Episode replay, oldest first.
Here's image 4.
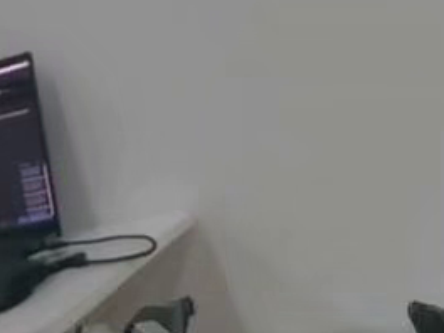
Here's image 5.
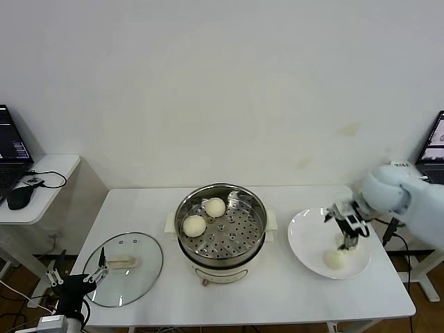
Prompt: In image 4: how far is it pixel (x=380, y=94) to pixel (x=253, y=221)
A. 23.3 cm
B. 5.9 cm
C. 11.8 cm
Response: A

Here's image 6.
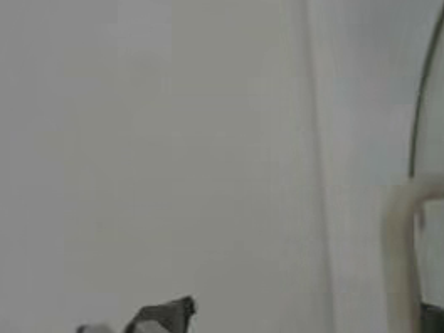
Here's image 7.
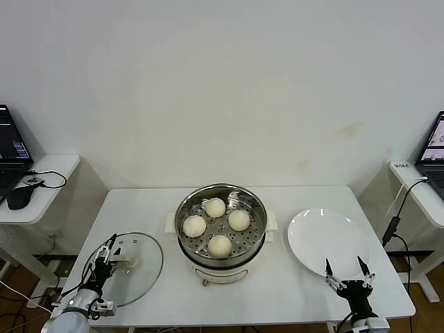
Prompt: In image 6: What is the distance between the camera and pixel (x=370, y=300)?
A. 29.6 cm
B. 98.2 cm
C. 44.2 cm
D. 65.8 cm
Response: C

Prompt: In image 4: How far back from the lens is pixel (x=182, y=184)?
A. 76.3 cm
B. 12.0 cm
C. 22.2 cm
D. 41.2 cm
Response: A

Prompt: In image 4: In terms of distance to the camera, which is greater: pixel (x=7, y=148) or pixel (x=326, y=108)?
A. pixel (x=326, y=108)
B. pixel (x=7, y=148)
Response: B

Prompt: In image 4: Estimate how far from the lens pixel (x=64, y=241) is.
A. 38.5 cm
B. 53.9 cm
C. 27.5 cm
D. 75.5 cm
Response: D

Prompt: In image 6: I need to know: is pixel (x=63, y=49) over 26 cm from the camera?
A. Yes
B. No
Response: A

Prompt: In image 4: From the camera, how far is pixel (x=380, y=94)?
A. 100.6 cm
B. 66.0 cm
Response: B

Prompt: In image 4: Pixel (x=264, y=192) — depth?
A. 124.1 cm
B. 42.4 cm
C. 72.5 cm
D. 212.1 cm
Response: C

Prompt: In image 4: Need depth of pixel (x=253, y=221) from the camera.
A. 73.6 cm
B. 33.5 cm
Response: A

